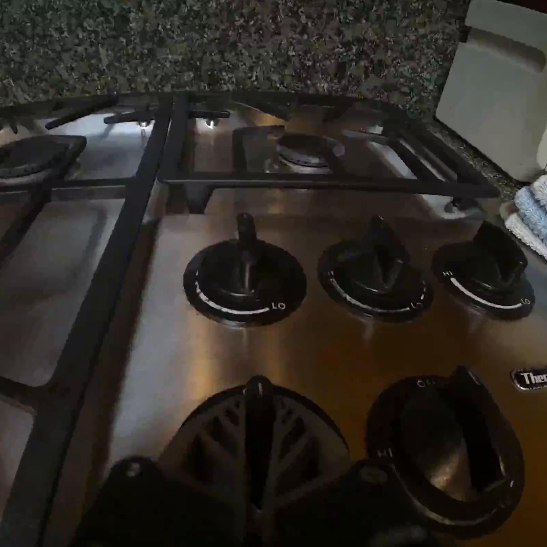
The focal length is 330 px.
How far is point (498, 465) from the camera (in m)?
0.10
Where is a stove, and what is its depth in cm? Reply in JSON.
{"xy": [66, 288], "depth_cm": 20.2}
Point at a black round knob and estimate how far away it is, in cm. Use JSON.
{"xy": [368, 274], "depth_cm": 18.0}
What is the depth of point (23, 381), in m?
0.16
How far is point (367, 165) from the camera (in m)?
0.29
